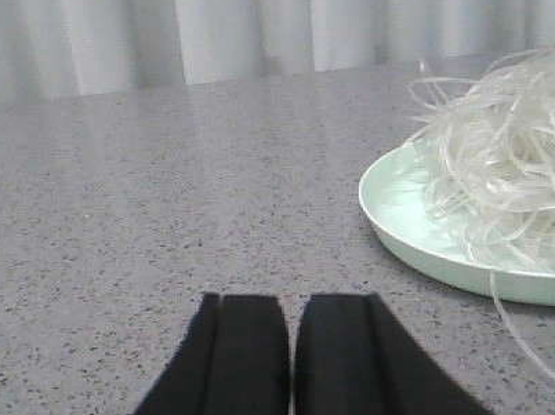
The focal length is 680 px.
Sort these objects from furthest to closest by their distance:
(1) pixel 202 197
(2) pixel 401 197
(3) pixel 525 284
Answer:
(1) pixel 202 197
(2) pixel 401 197
(3) pixel 525 284

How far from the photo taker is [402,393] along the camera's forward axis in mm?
83

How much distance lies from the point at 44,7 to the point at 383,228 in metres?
0.535

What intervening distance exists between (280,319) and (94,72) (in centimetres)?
64.7

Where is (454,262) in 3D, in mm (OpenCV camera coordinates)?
(73, 23, 279)

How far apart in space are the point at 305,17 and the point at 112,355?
501mm

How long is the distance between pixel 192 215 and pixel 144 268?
6.0 centimetres

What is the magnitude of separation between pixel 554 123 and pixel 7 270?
278mm

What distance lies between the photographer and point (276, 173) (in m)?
0.446

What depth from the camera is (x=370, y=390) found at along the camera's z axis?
0.091 meters

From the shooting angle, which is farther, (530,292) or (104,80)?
(104,80)

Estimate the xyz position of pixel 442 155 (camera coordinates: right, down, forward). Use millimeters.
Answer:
(81, -26, 331)

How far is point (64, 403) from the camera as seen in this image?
25.5cm

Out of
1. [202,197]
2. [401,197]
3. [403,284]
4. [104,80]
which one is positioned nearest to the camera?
[403,284]

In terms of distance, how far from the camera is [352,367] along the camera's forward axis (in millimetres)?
96

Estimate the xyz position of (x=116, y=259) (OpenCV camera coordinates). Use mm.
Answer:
(-84, 27, 356)

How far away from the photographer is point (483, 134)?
0.319m

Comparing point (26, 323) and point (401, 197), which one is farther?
point (401, 197)

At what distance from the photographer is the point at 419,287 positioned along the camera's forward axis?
0.981 ft

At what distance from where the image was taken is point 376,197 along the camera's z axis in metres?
0.363

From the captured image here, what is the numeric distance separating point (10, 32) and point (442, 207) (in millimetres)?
550

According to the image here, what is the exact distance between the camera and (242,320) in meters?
0.104

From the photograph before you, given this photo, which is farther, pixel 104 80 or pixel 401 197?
pixel 104 80
